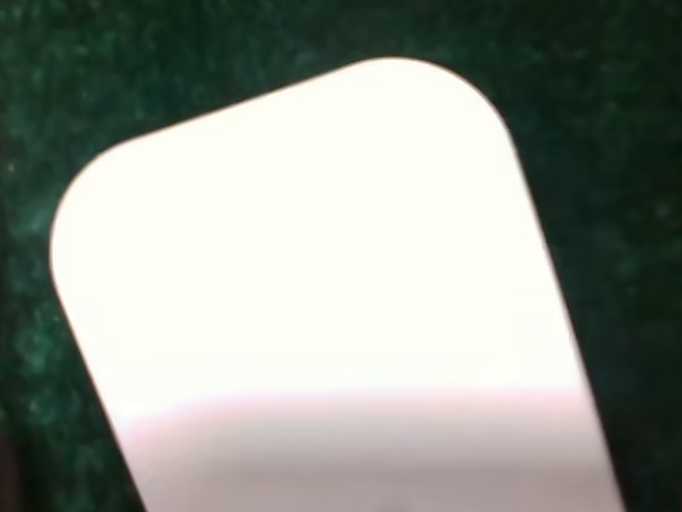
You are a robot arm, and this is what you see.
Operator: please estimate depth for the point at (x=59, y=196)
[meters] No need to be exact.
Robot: 0.13 meters or so.
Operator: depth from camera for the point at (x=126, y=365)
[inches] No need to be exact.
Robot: I'd estimate 4 inches.
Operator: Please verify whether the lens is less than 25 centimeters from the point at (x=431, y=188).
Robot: Yes
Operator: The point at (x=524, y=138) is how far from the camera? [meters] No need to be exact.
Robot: 0.14 meters.
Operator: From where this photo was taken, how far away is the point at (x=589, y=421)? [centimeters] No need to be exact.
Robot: It's roughly 12 centimeters from the lens.
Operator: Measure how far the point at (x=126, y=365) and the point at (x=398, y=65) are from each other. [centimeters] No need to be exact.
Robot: 5 centimeters or so.
